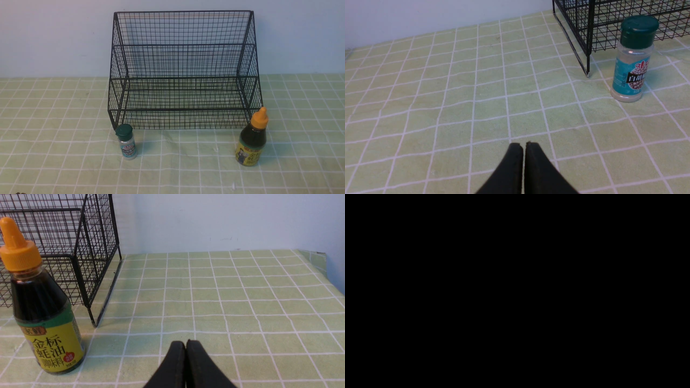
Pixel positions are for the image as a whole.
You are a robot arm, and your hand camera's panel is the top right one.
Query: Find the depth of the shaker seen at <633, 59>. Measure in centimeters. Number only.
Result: 27.8
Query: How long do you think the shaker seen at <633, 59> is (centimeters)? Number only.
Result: 10.8
